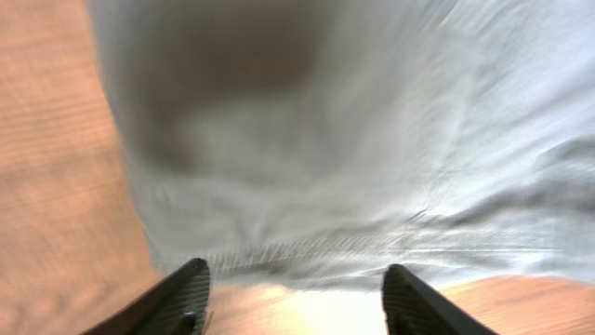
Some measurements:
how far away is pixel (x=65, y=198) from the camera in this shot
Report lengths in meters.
0.163 m, roughly.
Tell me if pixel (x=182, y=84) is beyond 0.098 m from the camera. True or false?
True
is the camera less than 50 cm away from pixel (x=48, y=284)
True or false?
True
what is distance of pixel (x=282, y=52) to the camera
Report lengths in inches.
5.3 in or so.
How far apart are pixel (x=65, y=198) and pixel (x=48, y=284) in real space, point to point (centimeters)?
7.4 cm
